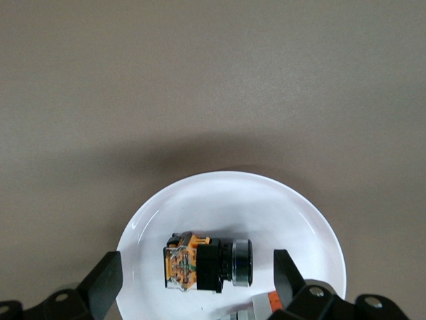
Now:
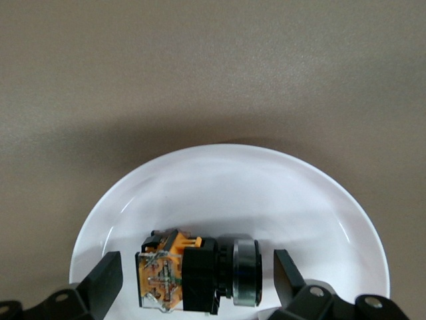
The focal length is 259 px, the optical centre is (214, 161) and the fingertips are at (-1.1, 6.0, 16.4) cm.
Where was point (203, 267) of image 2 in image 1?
[211, 257]
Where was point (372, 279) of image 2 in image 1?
[334, 268]
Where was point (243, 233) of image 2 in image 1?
[240, 234]
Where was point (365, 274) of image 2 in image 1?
[329, 264]
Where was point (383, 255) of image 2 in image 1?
[341, 253]
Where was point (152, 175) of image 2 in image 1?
[174, 193]
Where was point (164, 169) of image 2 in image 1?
[182, 188]
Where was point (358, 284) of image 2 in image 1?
[324, 272]
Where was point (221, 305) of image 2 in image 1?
[224, 286]
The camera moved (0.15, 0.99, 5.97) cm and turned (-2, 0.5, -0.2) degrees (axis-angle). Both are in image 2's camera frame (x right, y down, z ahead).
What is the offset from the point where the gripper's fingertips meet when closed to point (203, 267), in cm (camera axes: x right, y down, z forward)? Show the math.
In image 1: (211, 257)
Lens distortion: small
Corrected for the turn = (211, 257) rotated by (2, -0.5, 0.2) degrees = (208, 247)
Parallax in y = 247 − 267 = -20 px
Pixels from centre = 247 − 161 = 86 px
Depth = (focal length × move down − pixels from centre × move ahead) ÷ parallax = (259 × 0.99 − 86 × 5.97) ÷ (-20) = (256.41 − 513.42) ÷ (-20) = -257.01 ÷ (-20) = 12.9 cm
Right of the camera = (x − centre x) × depth ÷ focal length = (203 − 214) × 12.9 ÷ 259 = -0.5 cm
Down from the camera = (y − centre y) × depth ÷ focal length = (267 − 161) × 12.9 ÷ 259 = 5.3 cm
From the fingertips = (right, down, depth) − fingertips = (-0.5, 5.3, 12.9) − (-1.1, 6.0, 16.4) = (0.6, -0.7, -3.5) cm
Between the fingers? maybe
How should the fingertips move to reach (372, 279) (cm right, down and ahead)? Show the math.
In image 1: (334, 268)
Lens distortion: small
Corrected for the turn = (334, 268) rotated by (2, -0.5, 0.2) degrees = (329, 258)
Parallax in x = 329 − 372 = -43 px
Pixels from centre = 329 − 214 = 115 px
Depth = (focal length × move right − pixels from centre × move ahead) ÷ parallax = (259 × 0.15 − 115 × 5.97) ÷ (-43) = (38.85 − 686.55) ÷ (-43) = -647.7 ÷ (-43) = 15.1 cm
Right of the camera ≈ 9.4 cm
Down from the camera ≈ 7.0 cm
From the fingertips = (right, down, depth) − fingertips = (9.4, 7.0, 15.1) − (-1.1, 6.0, 16.4) = (10.5, 1.0, -1.3) cm
Between the fingers? no
